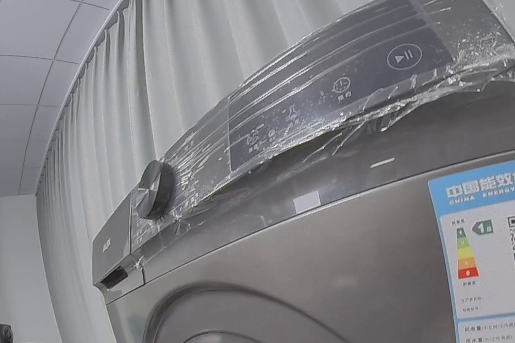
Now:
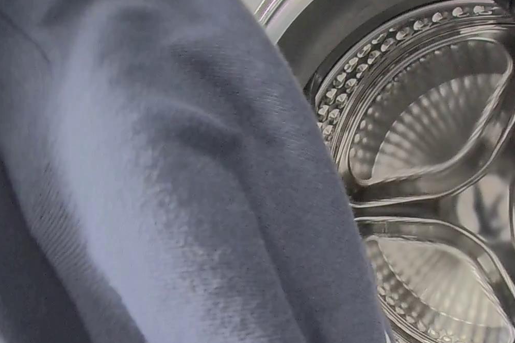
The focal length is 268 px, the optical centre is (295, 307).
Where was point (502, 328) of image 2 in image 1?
out of view
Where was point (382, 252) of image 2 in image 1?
out of view
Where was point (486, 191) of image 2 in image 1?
out of view
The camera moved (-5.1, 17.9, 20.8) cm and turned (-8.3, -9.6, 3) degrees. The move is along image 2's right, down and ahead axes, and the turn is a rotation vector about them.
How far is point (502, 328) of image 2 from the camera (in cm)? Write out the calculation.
In image 1: out of view, so can't triangulate
Depth by eye ≈ 34.5 cm
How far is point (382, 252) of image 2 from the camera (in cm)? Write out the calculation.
In image 1: out of view, so can't triangulate
Depth by eye ≈ 44.0 cm
